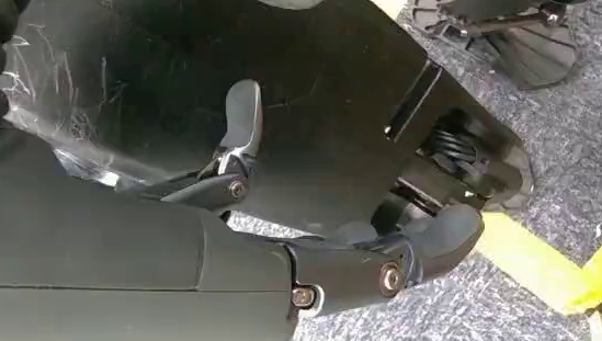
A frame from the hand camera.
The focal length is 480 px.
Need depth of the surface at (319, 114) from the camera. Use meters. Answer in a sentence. Relative to the camera, the surface at (319, 114) sits at a depth of 0.172 meters.
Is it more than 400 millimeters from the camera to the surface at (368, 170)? No.
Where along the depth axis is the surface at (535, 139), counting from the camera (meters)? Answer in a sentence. The surface at (535, 139) lies at roughly 0.482 meters from the camera.
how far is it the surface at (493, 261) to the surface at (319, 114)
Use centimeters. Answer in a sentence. The segment joining the surface at (493, 261) and the surface at (319, 114) has a length of 40.1 centimeters.
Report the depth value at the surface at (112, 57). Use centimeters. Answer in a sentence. The surface at (112, 57) sits 14.5 centimeters from the camera.
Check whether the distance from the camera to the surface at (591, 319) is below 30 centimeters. No.
